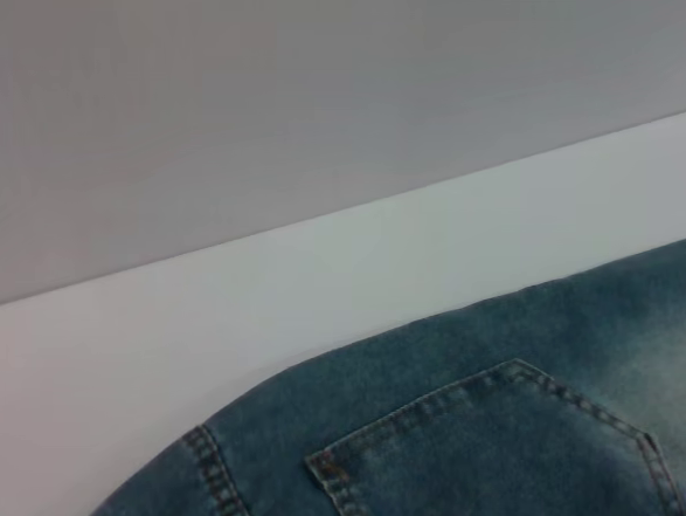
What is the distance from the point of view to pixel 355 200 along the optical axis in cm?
40.7

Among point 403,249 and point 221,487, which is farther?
point 403,249

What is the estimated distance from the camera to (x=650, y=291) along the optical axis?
34.9 centimetres

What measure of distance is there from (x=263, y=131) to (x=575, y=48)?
185 mm

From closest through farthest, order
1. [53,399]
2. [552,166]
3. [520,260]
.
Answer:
[53,399] → [520,260] → [552,166]

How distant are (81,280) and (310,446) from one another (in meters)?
0.156

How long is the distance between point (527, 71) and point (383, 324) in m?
0.167

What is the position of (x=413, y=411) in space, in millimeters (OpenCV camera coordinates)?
(29, 64, 300)

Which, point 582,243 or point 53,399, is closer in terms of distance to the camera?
point 53,399

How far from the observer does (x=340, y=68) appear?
13.53 inches

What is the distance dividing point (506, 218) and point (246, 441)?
0.663ft

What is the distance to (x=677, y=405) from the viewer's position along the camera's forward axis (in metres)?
0.307

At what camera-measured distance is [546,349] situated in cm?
32.5

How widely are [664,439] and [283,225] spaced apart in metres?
0.215

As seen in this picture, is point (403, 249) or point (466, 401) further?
point (403, 249)

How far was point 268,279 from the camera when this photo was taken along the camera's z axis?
0.367 m

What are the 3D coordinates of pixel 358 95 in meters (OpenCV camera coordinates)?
(0.008, -0.082, 0.358)

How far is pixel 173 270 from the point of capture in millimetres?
370

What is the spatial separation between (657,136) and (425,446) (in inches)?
11.31

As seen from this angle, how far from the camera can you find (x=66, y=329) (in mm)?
341

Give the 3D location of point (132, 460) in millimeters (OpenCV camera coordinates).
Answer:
(-85, 82, 292)

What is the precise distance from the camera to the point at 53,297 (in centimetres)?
35.7

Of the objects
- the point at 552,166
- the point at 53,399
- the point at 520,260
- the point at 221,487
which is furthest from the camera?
the point at 552,166
